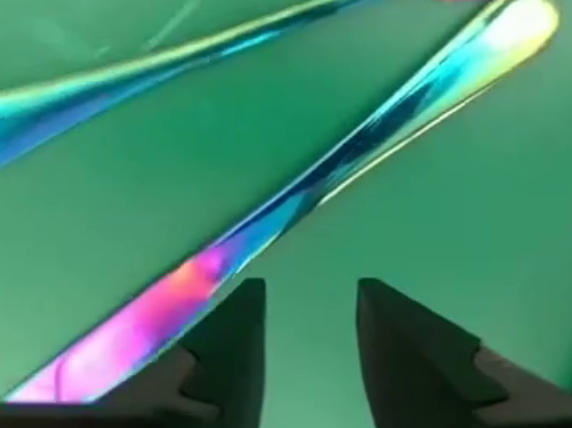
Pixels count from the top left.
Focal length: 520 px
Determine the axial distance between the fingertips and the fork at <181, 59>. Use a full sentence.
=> The fork at <181, 59> lies ahead of the gripper tips, along the gripper axis, by 4.8 cm.
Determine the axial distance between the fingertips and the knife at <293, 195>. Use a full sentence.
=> The knife at <293, 195> lies ahead of the gripper tips, along the gripper axis, by 5.3 cm.
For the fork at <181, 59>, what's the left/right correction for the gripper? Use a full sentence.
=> The lateral move that lines the hand up with the fork at <181, 59> is 3.3 cm left.
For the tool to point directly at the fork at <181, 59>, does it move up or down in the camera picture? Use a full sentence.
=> As shown by the wrist cam, the gripper reaches the fork at <181, 59> in aim by moving up.
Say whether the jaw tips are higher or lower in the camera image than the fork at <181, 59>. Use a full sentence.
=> In the camera image, the jaw tips appear lower than the fork at <181, 59>.
